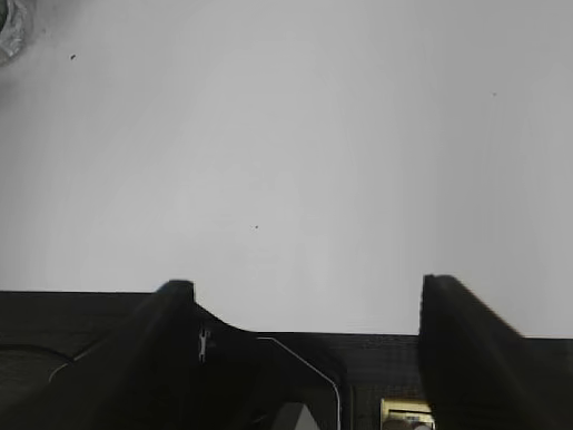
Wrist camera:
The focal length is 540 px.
(1) Depth-wise, which is further back, point [401, 123] or point [31, 404]?
Solution: Point [401, 123]
(2) Is point [371, 27] less than 20 cm away from where the picture was taken?
Solution: Nope
(3) Is it point [6, 86] or point [139, 374] that's closer to the camera?
Solution: Point [139, 374]
